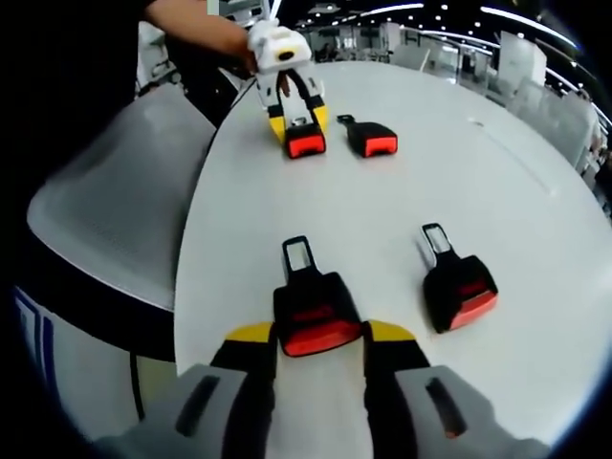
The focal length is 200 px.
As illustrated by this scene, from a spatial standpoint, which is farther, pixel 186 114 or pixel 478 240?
pixel 186 114

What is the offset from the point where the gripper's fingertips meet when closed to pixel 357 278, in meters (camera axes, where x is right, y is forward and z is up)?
(0.030, 0.023, 0.028)

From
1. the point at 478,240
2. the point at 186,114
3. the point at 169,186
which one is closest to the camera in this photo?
the point at 478,240

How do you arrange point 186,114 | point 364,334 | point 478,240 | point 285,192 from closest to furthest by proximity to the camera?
1. point 364,334
2. point 478,240
3. point 285,192
4. point 186,114

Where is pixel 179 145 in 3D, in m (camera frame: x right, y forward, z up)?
(-0.247, 0.288, 0.165)

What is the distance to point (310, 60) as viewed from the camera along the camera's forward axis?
0.218m

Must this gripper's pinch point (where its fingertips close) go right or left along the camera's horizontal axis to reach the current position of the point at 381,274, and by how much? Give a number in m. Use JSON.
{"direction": "right", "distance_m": 0.048}

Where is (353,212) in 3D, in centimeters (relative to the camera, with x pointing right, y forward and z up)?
(3.8, 18.8, 2.1)

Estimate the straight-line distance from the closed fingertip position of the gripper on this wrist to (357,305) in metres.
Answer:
0.032

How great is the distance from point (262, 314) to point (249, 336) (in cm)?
5.5

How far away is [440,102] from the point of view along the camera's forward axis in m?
0.406

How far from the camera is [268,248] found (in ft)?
0.580

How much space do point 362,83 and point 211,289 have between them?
741 millimetres

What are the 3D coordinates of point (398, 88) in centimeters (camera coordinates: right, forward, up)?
(28.4, 49.8, 48.7)

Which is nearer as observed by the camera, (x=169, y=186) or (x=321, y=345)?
(x=321, y=345)

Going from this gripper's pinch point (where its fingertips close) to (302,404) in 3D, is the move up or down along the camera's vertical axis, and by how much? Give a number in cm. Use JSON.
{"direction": "down", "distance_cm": 4.9}

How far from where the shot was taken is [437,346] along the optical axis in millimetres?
106

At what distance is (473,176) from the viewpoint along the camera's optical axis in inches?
8.00

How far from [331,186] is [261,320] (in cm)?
15.1

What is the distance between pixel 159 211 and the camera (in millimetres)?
207

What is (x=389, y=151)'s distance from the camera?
232 millimetres

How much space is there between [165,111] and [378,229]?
0.432 meters

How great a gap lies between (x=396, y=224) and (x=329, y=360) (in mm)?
127

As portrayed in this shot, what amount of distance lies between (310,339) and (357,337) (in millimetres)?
28

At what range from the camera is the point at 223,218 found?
0.210 m

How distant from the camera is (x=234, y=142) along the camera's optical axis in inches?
13.29
